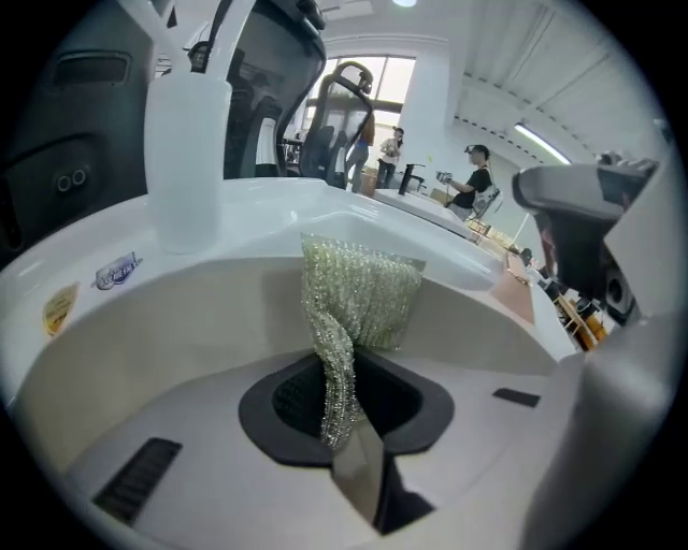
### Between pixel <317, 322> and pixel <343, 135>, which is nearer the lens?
pixel <317, 322>

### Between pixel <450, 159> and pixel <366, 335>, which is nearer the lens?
pixel <366, 335>

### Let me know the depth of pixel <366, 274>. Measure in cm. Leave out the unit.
10.0

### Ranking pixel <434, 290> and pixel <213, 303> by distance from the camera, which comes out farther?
pixel <434, 290>

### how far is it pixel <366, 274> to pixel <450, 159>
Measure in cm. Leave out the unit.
470.6

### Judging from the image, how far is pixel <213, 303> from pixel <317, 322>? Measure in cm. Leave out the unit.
6.9

